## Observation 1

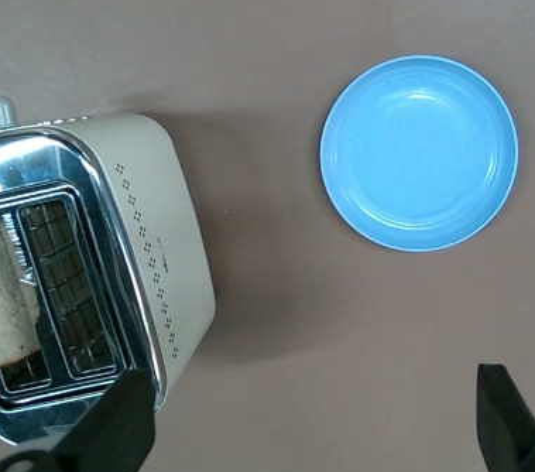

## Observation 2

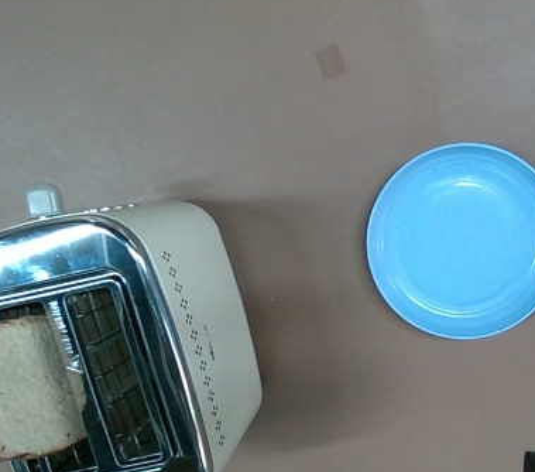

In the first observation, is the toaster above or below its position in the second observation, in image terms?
above
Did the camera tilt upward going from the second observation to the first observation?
no
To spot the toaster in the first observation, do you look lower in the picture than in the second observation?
no
